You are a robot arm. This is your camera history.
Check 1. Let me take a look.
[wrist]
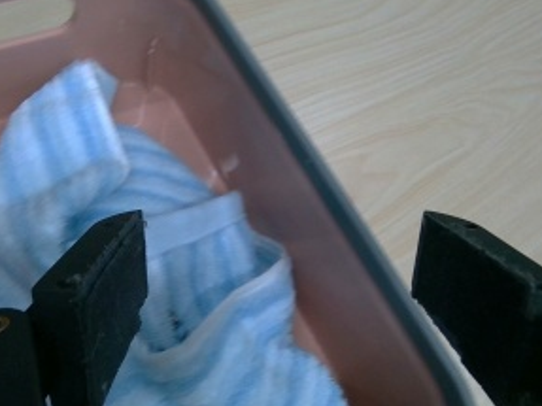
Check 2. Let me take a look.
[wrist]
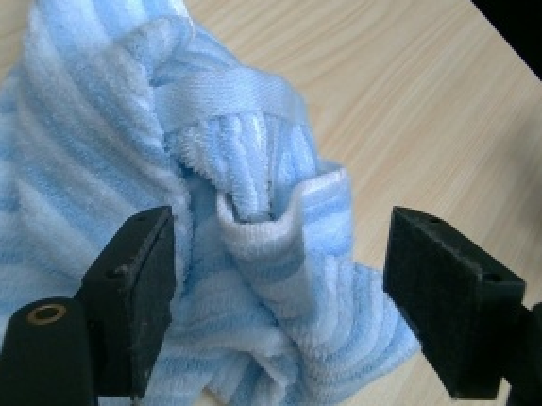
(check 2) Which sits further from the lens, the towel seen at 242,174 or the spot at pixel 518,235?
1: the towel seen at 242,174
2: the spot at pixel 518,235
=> 2
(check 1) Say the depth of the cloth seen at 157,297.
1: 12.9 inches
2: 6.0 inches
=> 2
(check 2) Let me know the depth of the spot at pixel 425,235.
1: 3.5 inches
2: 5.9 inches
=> 1
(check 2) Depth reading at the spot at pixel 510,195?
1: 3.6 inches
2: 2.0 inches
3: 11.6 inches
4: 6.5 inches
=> 3
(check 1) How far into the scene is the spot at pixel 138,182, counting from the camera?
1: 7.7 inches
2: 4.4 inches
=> 1
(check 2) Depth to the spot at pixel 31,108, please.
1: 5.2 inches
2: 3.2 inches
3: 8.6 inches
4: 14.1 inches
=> 1
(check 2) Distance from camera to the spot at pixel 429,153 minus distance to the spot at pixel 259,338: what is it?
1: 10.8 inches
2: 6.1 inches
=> 2
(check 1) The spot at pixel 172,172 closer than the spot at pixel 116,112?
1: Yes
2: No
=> 1
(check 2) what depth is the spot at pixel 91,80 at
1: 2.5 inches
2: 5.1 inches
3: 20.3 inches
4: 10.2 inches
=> 2
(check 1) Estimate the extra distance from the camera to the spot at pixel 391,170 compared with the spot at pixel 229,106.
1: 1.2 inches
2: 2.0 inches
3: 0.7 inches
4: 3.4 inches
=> 4
